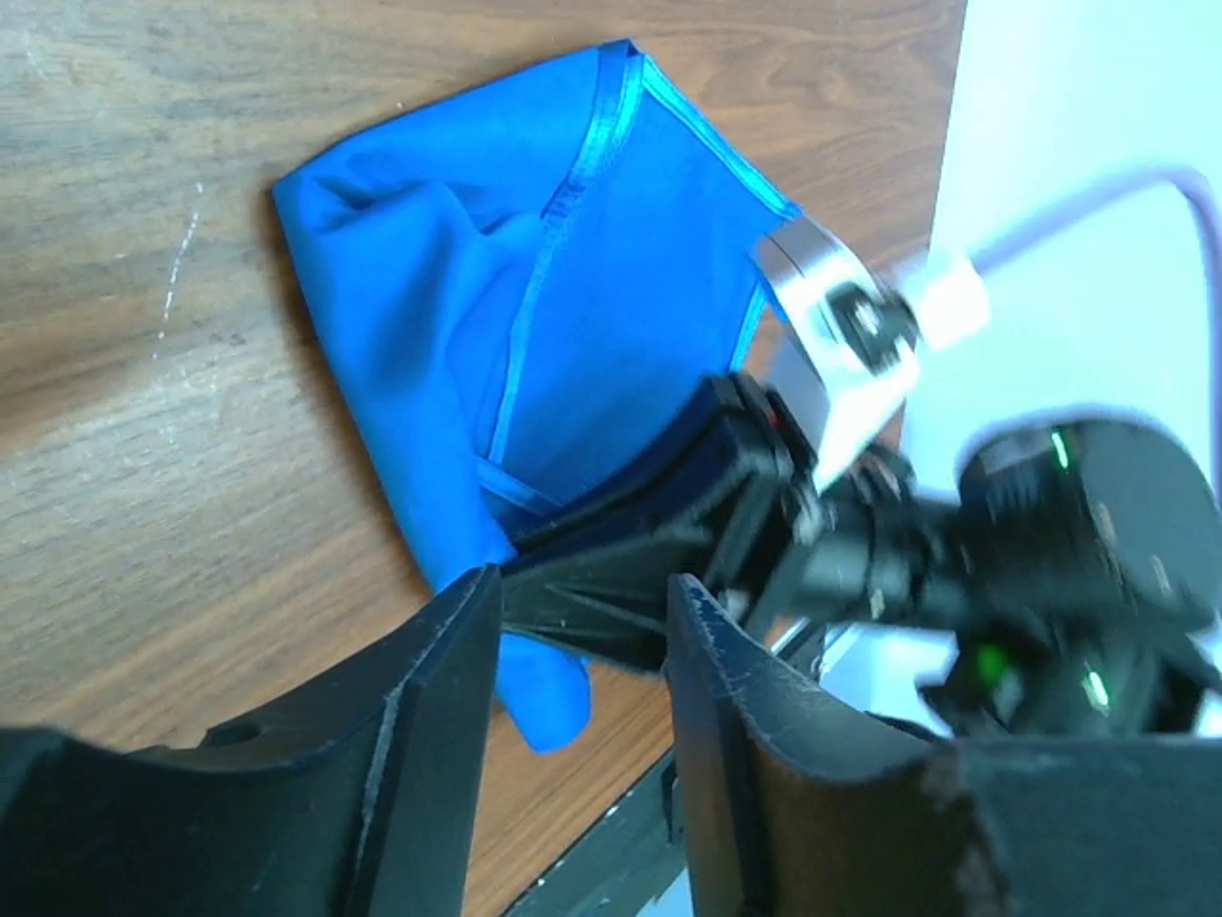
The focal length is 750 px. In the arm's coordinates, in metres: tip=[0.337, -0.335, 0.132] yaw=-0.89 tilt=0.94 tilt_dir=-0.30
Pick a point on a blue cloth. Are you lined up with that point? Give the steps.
Blue cloth: pixel (527, 277)
Going straight down, the gripper lands at: (295, 449)
Gap right in the picture ≈ 0.092 m
Gap up in the picture ≈ 0.041 m
Picture right, in the arm's axes = (cos(yaw), sin(yaw)) = (cos(-0.89), sin(-0.89)) = (0.629, -0.777)
Picture up, in the arm's axes = (-sin(yaw), cos(yaw)) = (0.777, 0.629)
Move = gap right × picture right + gap up × picture up = 0.092 × (0.629, -0.777) + 0.041 × (0.777, 0.629) = (0.090, -0.046) m
Goal = tip + move = (0.337, -0.335) + (0.090, -0.046) = (0.427, -0.381) m
Distance to move = √(0.090² + (-0.046)²) = 0.101 m
Lined up (within 0.02 m)? 0.101 ≥ 0.02, so no
